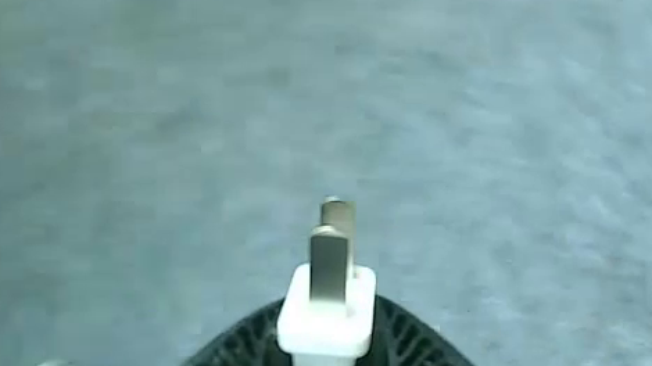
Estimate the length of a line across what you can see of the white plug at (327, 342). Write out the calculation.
Physical size ≈ 1.6 cm
Endpoints: (278, 327), (363, 353)
Apparent size = sqrt((363 - 278)^2 + (353 - 327)^2) = 89 px
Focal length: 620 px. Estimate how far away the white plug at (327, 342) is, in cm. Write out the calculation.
Distance from the camera = focal length * physical size / apparent size = 620 * 1.6 / 89 = 11.1 cm
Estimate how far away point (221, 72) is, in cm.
22.5
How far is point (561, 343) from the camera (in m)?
0.224
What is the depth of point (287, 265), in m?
0.231
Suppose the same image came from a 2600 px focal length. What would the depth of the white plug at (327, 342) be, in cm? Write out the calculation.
Distance from the camera = focal length * physical size / apparent size = 2600 * 1.6 / 89 = 46.7 cm
